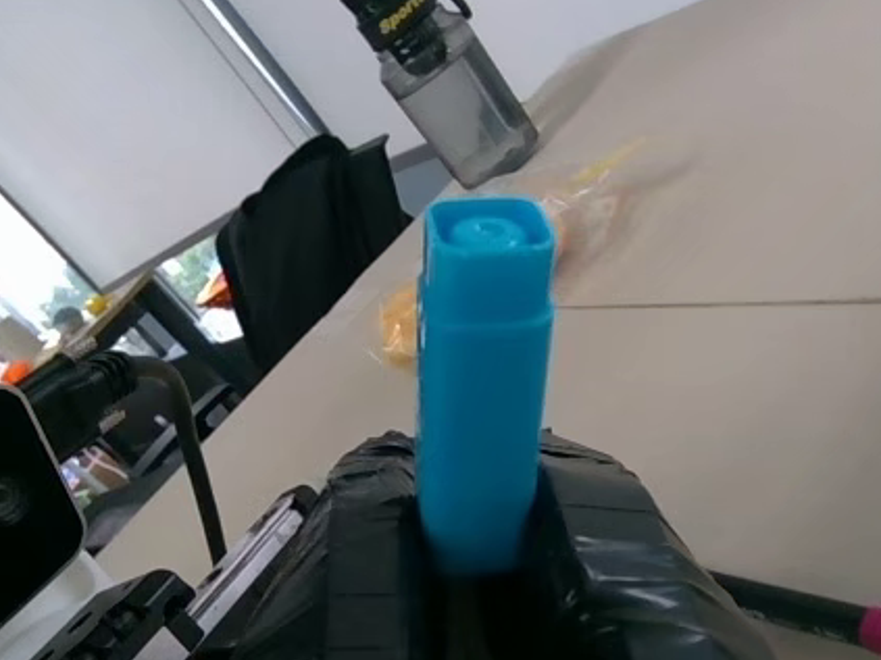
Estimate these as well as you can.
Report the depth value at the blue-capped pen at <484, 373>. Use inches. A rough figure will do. I'd say 3 in.
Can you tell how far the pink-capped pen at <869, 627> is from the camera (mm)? It's roughly 209 mm from the lens.
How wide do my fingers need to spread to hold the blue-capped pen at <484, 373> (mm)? I'd put it at 11 mm.
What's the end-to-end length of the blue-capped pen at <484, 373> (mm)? Estimated 33 mm.
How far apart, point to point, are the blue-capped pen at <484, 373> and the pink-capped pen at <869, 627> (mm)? Straight line: 194 mm.
